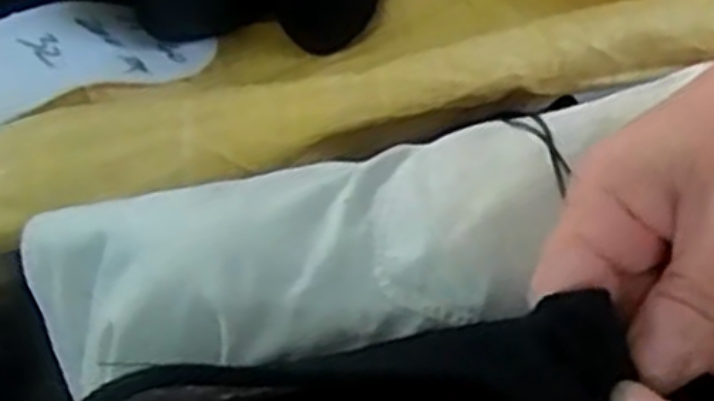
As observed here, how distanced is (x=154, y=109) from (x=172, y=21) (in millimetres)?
294

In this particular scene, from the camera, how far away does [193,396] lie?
1.056 ft

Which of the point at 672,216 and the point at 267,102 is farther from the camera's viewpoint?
the point at 267,102

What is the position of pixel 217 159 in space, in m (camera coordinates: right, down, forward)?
(-0.080, -0.024, 0.608)

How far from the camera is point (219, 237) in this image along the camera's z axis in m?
0.384

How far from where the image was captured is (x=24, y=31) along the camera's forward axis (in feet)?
2.643

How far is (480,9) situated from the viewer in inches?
31.08

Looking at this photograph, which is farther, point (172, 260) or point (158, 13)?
point (158, 13)

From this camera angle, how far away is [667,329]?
30.5 cm

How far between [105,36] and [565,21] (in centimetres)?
37.4

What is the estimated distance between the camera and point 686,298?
0.301 meters

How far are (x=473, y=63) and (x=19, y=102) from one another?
345 mm

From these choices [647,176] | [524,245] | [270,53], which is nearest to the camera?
[647,176]

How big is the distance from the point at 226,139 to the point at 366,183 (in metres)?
0.226

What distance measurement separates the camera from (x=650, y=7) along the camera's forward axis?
27.16 inches

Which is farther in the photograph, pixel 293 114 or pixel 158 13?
pixel 158 13

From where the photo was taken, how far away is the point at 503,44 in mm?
663

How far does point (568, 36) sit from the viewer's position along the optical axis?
670 mm

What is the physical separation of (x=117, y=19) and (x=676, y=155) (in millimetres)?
666

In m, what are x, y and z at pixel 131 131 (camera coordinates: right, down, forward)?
(-0.136, -0.042, 0.634)

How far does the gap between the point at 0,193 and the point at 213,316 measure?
0.296 m

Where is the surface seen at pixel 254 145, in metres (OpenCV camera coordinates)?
(-0.059, -0.032, 0.613)

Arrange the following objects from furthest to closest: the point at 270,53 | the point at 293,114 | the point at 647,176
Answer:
the point at 270,53, the point at 293,114, the point at 647,176
